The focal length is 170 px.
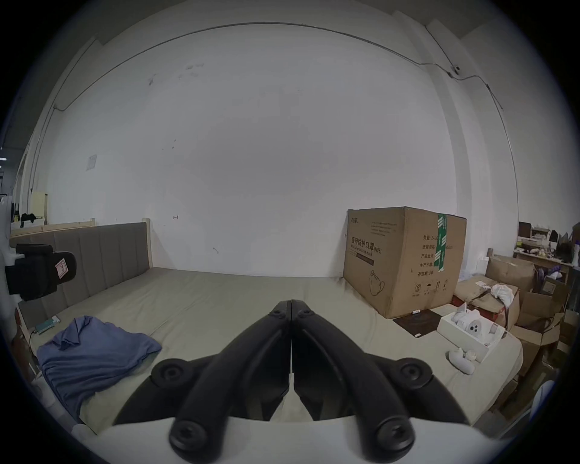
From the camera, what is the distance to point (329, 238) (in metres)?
1.20

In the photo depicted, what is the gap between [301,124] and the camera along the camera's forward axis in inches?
42.91

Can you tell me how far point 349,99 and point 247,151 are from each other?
93.8 centimetres

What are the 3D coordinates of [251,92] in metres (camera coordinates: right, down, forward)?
(-0.303, -1.094, 1.031)

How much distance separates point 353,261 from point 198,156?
1309mm

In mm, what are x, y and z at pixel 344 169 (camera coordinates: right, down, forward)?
(396, -456, 1145)

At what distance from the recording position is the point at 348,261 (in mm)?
1135

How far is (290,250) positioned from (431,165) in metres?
1.52

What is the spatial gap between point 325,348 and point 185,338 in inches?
23.89

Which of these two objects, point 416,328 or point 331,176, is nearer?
point 416,328

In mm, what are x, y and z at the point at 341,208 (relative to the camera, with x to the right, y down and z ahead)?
(367, -169, 1178)

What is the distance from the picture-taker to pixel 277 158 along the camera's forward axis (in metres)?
1.11

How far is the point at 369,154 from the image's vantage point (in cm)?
113.9

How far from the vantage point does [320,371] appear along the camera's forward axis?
63mm

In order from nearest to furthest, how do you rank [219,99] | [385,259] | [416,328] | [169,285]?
1. [416,328]
2. [385,259]
3. [169,285]
4. [219,99]

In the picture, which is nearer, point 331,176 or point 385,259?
point 385,259

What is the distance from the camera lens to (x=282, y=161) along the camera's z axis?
1.11 meters

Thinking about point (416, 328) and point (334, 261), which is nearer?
point (416, 328)

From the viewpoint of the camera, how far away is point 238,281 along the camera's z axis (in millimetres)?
1008

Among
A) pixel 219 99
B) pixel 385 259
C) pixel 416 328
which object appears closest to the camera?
pixel 416 328

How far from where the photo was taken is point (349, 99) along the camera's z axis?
108.0 cm

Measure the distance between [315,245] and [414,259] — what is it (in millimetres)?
684

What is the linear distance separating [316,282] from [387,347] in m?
0.67
